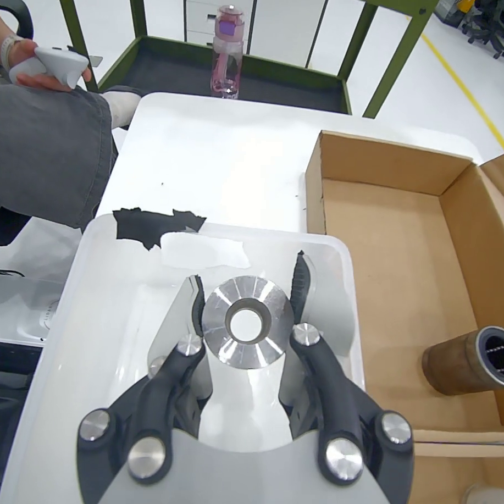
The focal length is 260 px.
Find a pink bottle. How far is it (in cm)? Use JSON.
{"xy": [225, 47], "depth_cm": 59.7}
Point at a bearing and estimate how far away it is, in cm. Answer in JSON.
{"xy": [476, 361], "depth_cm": 20.4}
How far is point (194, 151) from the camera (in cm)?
36.9
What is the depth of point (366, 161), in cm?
34.1
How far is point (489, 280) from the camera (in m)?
0.29
